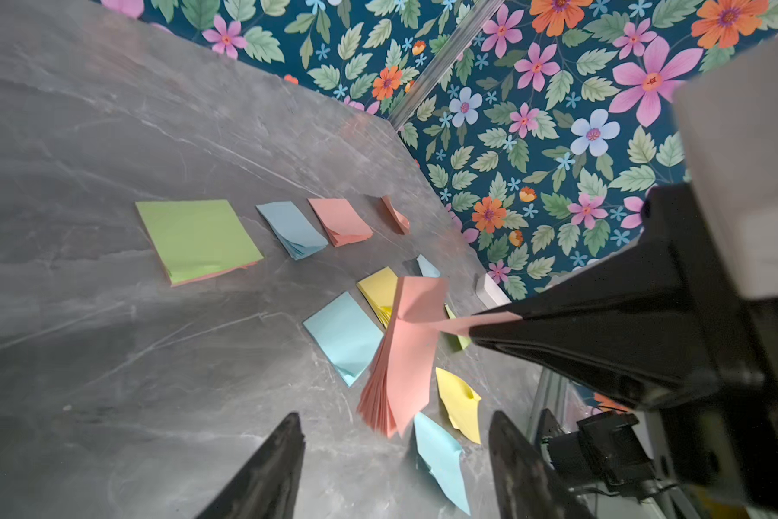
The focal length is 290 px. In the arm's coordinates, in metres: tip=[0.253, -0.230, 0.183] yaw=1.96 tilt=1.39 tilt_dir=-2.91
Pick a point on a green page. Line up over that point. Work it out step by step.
Green page: at (200, 238)
Where the gripper would land: (222, 516)
Gap right in the image ≈ -0.100 m
Gap up in the image ≈ 0.167 m
Image right, in the arm's axes = (cos(yaw), sin(yaw)) = (cos(1.96), sin(1.96)) = (-0.379, 0.925)
Image up, in the arm's axes = (-sin(yaw), cos(yaw)) = (-0.925, -0.379)
Move = gap right × image right + gap up × image up = -0.100 × (-0.379, 0.925) + 0.167 × (-0.925, -0.379) = (-0.117, -0.156) m
New position = tip + move = (0.253, -0.230) + (-0.117, -0.156) = (0.136, -0.386) m
Length of the move = √((-0.117)² + (-0.156)²) = 0.195 m
Lined up to begin with (within 0.02 m)? 0.195 ≥ 0.02, so no
